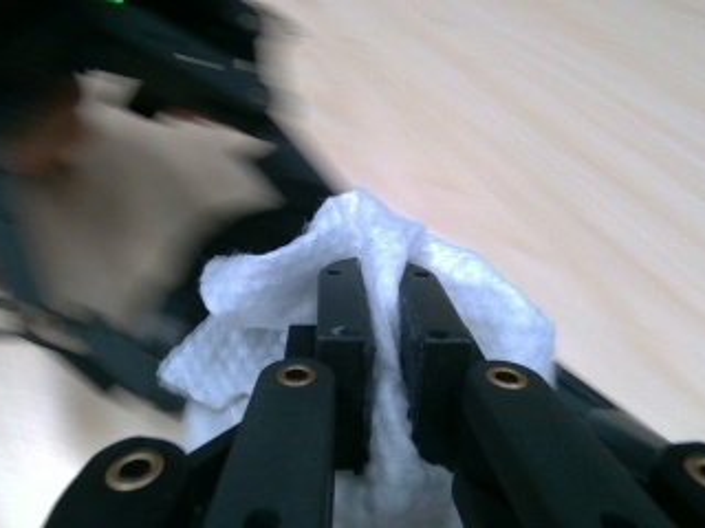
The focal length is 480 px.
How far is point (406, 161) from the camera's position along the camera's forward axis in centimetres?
20.8

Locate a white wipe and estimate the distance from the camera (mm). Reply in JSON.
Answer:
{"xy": [384, 309], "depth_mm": 95}

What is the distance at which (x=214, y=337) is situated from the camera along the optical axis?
0.097 m

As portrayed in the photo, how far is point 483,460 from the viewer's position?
0.204 ft

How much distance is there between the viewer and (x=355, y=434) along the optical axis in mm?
74

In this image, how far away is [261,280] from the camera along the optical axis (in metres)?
0.096

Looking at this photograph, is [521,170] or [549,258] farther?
[521,170]

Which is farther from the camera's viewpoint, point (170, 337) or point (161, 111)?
point (161, 111)

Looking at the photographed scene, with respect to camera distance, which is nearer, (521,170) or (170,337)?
(170,337)

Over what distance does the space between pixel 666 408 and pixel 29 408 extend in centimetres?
19.1

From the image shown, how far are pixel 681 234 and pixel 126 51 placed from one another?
20.7 cm

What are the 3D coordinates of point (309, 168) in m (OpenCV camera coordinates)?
(-0.013, -0.029, 0.146)

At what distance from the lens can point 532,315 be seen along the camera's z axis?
0.100m

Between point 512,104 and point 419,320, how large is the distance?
19.4cm

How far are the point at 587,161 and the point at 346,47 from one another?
135 millimetres

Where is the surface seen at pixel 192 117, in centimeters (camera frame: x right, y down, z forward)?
(-4.8, -4.4, 14.2)

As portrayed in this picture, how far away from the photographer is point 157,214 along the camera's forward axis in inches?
7.08

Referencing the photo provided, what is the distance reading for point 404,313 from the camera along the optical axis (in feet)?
0.290
